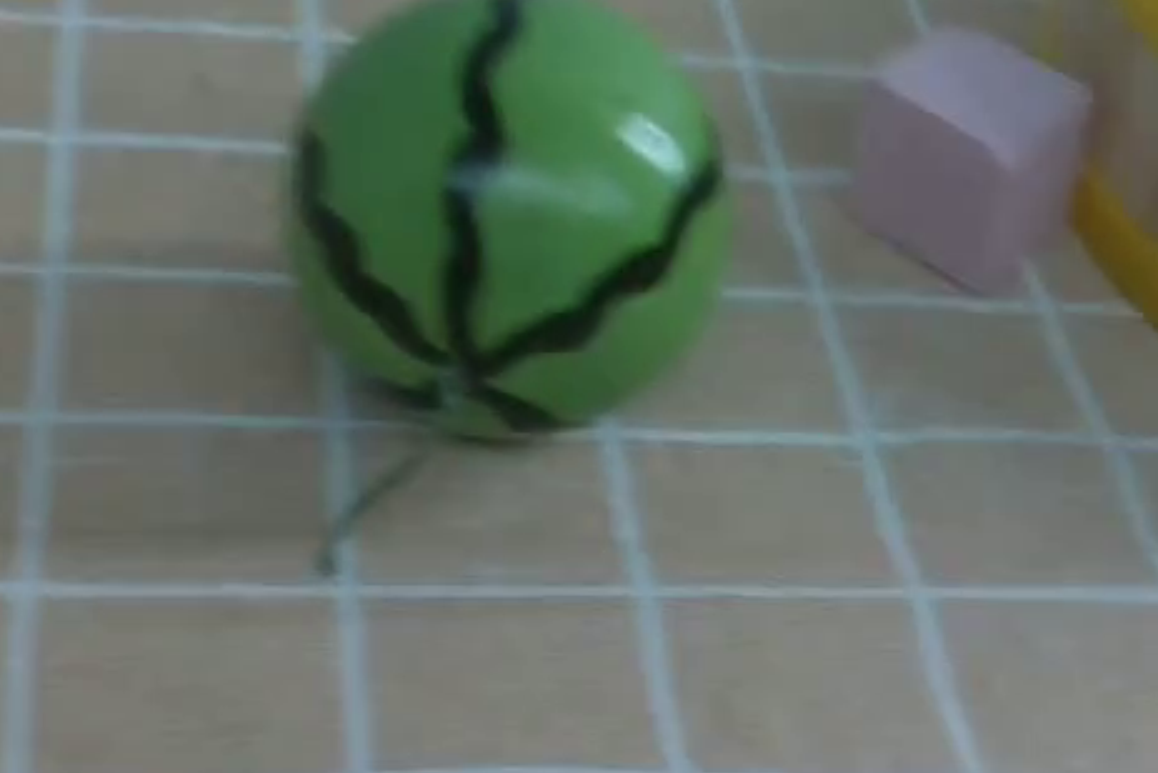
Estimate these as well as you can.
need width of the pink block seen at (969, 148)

about 4.9 cm

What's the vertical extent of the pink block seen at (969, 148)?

about 3.5 cm

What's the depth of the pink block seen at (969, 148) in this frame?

about 44.2 cm

